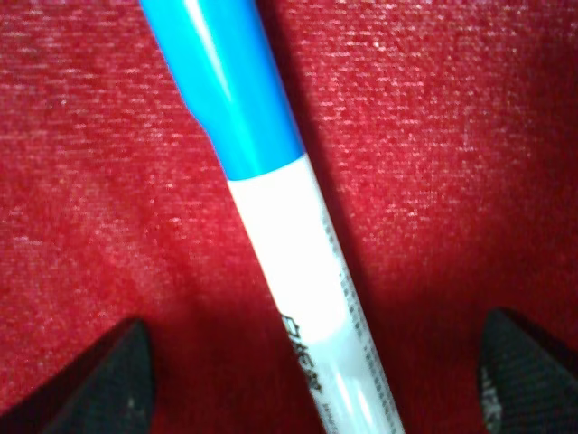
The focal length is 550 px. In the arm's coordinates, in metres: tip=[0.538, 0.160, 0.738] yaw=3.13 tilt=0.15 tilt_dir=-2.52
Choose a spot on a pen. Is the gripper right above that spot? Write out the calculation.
Pen: at (211, 41)
Spot straight below the gripper: (309, 354)
Offset right in the picture ~ -0.018 m
Offset up in the picture ~ 0.067 m
Picture right, in the arm's axes = (cos(yaw), sin(yaw)) = (cos(3.13), sin(3.13)) = (-1.000, 0.012)
Picture up, in the arm's axes = (-sin(yaw), cos(yaw)) = (-0.012, -1.000)
Move = offset right * picture right + offset up * picture up = -0.018 * (-1.000, 0.012) + 0.067 * (-0.012, -1.000) = (0.017, -0.067) m
Target = tip + move = (0.538, 0.160) + (0.017, -0.067) = (0.555, 0.093) m
Length of the move = sqrt(0.017**2 + (-0.067)**2) = 0.069 m
Lined up (within 0.02 m)? 0.069 >= 0.02, so no
